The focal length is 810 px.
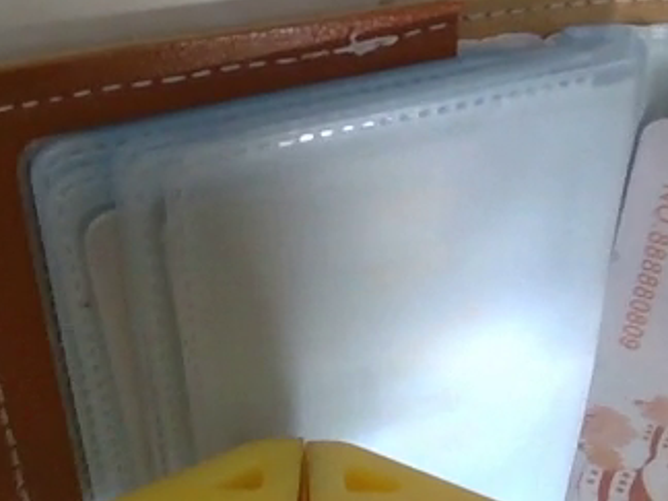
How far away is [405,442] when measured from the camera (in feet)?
0.346

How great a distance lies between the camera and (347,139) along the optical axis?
81mm

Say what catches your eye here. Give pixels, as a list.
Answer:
- clear sleeves (355, 279)

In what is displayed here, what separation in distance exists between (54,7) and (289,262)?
34mm

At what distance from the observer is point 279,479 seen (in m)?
0.081

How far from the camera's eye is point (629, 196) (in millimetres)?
107

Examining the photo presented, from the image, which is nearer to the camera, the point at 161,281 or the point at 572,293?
the point at 161,281

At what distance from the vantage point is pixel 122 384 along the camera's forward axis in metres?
0.085

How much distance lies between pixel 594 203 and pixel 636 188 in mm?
10

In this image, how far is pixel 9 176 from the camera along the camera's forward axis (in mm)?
72

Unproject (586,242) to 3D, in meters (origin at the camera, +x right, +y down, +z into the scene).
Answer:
(0.032, -0.001, 0.103)

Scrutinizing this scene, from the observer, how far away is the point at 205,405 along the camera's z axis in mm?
89

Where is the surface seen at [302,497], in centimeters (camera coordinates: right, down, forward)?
(-0.3, 2.4, 8.0)

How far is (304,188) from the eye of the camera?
81mm

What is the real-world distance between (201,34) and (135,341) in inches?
1.24

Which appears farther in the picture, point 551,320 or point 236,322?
point 551,320

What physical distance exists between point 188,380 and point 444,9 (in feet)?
0.159
